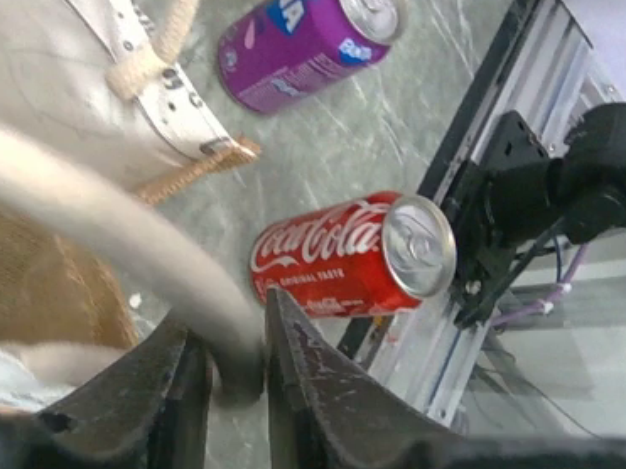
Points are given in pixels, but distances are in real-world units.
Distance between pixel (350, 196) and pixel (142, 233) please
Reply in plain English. Just about 382 millimeters.
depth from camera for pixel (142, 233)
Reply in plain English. The depth is 107 millimeters.
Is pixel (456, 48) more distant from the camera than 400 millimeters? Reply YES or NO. YES
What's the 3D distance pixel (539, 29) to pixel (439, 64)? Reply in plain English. Roughly 179 millimeters.
